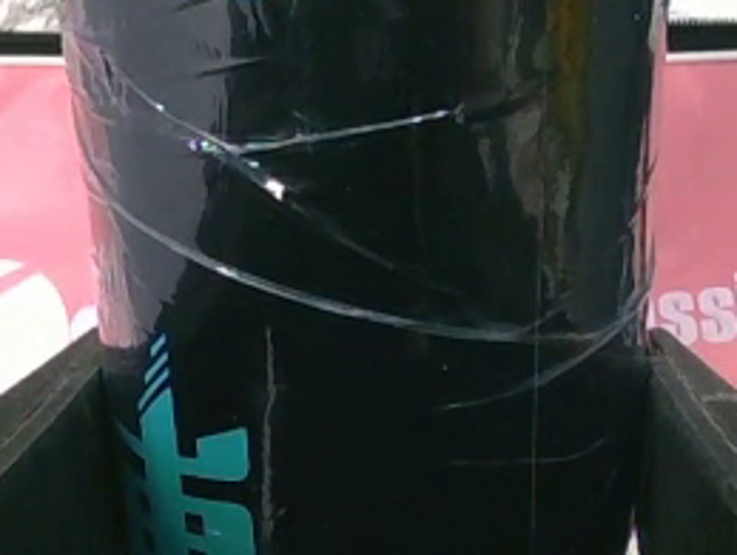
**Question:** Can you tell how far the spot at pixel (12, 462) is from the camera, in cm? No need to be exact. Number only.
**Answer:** 10

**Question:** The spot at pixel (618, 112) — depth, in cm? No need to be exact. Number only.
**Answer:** 11

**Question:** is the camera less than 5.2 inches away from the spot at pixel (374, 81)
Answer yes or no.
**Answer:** yes

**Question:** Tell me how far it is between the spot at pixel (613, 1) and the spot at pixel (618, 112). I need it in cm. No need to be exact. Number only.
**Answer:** 1

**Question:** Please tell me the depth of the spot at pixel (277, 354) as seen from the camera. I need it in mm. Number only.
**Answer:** 106

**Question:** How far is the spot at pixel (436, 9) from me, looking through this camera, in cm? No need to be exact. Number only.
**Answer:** 9

